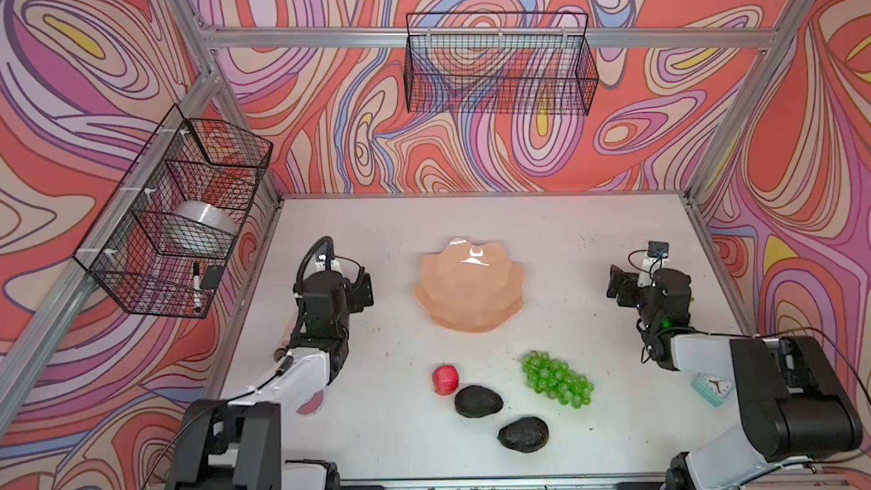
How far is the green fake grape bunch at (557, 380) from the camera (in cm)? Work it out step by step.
Opposite edges: (521, 362), (593, 398)
True span ≈ 14.9 cm
Apparent span = √((593 - 521)² + (398 - 362)²) = 80 px
Focal length ≈ 440 px
Distance = focal length × true span / apparent span = 440 × 14.9 / 80 = 82.0 cm
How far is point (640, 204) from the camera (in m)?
1.263
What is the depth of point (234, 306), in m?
1.058
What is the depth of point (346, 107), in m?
1.070
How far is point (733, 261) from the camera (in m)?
1.110
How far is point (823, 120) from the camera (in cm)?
82.6
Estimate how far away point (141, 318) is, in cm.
76.7
